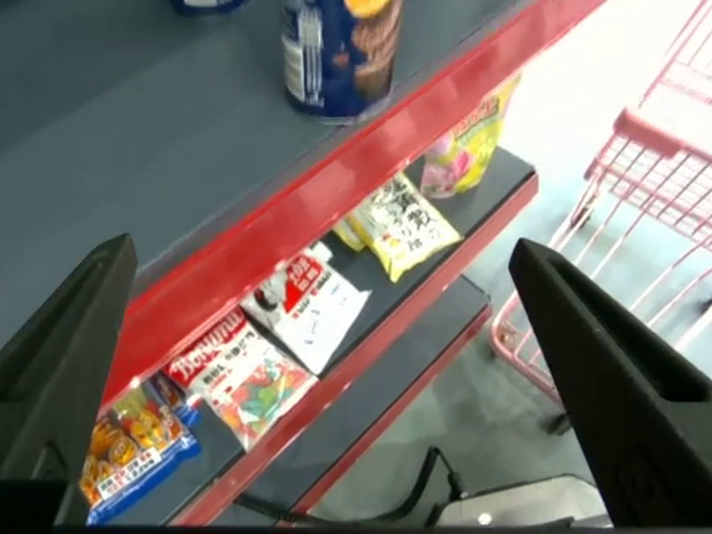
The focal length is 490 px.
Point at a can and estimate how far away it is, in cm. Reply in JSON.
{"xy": [341, 31], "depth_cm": 23.7}
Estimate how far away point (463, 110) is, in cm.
33.5
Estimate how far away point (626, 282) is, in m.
1.24
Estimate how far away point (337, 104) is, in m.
0.28
